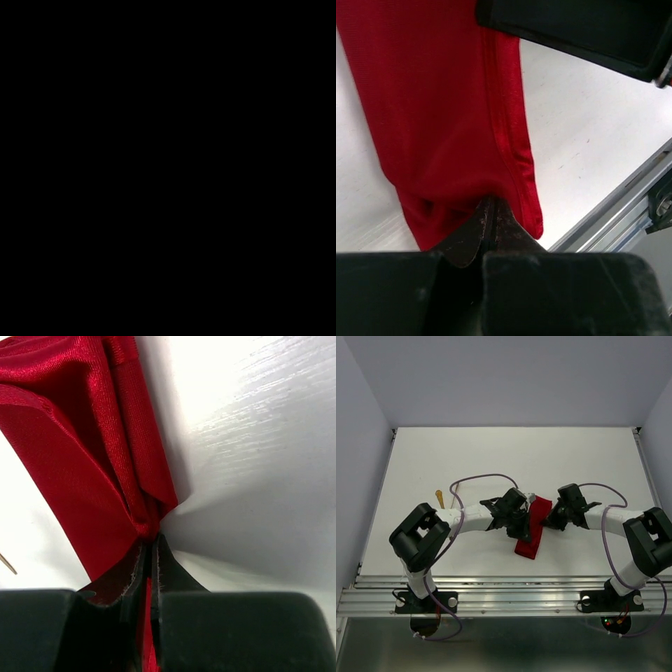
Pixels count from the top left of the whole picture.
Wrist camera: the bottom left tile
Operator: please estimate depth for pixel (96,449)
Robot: 12.5 centimetres
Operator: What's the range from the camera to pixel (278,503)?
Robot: 9.9 centimetres
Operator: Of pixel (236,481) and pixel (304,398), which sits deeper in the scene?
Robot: Pixel (236,481)
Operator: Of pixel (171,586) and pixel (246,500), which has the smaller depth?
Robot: Pixel (171,586)
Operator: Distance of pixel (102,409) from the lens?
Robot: 10.7 centimetres
